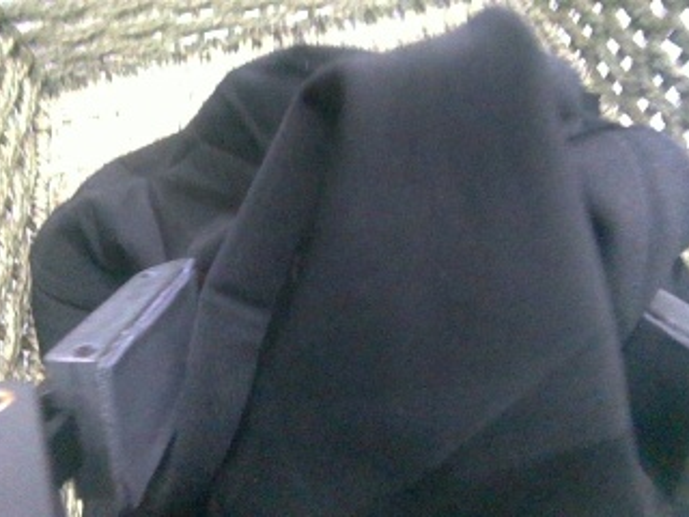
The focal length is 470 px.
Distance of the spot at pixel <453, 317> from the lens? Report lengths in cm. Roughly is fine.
From the look of it, the spot at pixel <453, 317> is 7 centimeters from the camera.
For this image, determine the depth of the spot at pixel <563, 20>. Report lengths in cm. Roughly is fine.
Seen from the camera, the spot at pixel <563, 20> lies at a depth of 22 centimeters.
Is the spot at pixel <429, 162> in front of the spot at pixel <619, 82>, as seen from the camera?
Yep
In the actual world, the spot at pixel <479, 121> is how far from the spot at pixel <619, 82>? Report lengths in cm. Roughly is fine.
Taking depth into account, the spot at pixel <479, 121> and the spot at pixel <619, 82> are 17 centimeters apart.
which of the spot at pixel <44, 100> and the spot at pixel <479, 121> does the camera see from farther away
Comparing how far the spot at pixel <44, 100> and the spot at pixel <479, 121> are from the camera, the farther is the spot at pixel <44, 100>.
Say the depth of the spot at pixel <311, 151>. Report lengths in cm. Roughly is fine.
The camera is separated from the spot at pixel <311, 151> by 7 centimeters.
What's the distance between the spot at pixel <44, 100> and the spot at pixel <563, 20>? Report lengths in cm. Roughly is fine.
The spot at pixel <563, 20> lies at a distance from the spot at pixel <44, 100> of about 25 centimeters.
